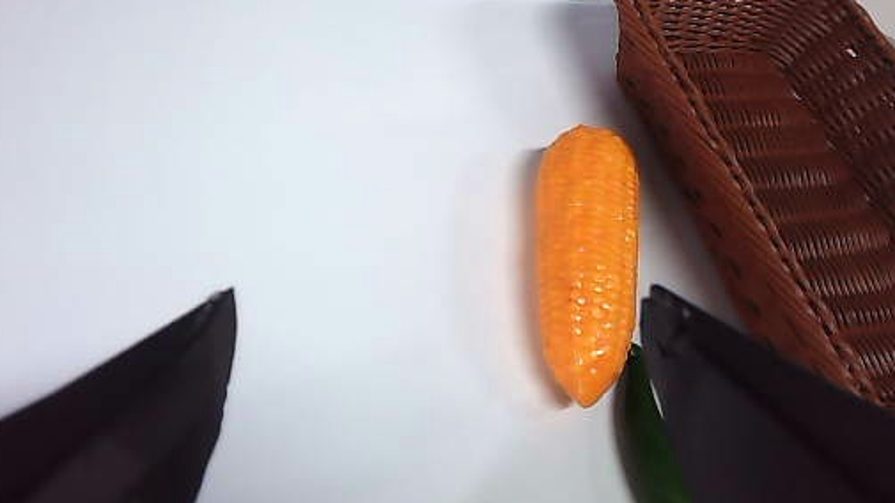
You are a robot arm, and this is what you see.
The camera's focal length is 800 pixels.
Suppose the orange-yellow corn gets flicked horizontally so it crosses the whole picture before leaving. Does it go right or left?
Left
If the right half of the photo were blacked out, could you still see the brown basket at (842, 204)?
No
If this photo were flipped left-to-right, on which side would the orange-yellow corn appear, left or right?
Left
